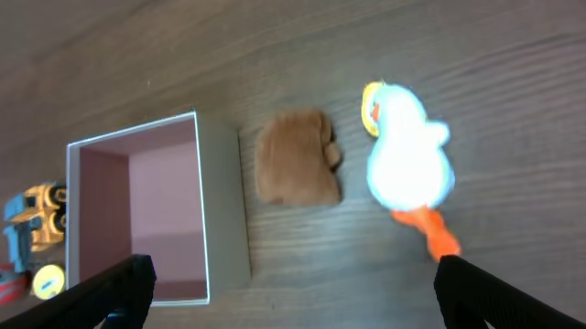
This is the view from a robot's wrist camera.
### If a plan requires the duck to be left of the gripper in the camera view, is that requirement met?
No.

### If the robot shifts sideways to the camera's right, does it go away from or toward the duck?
Toward.

